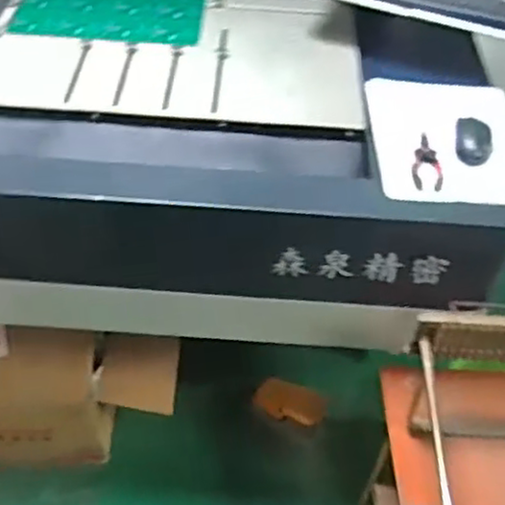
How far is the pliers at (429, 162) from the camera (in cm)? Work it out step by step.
Edge pixels: (422, 132), (437, 192)
True size across the line of sight ~ 9.3 cm
Apparent size = sqrt((437 - 422)**2 + (192 - 132)**2) = 62 px
Focal length ~ 690 px
Distance from the camera = focal length * true size / apparent size = 690 * 9.3 / 62 = 103.5 cm
